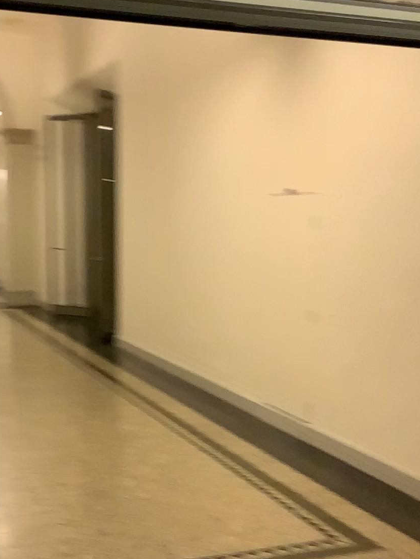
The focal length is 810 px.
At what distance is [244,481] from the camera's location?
4.83 metres

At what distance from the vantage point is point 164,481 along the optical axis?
479cm

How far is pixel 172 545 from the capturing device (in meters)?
3.83

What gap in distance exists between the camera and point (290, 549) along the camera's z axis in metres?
3.83

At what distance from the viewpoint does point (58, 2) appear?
6.77ft

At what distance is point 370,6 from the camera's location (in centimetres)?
245

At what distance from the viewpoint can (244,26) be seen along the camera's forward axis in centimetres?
233

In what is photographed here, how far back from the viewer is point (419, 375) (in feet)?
15.3

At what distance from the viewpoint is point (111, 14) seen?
2157mm
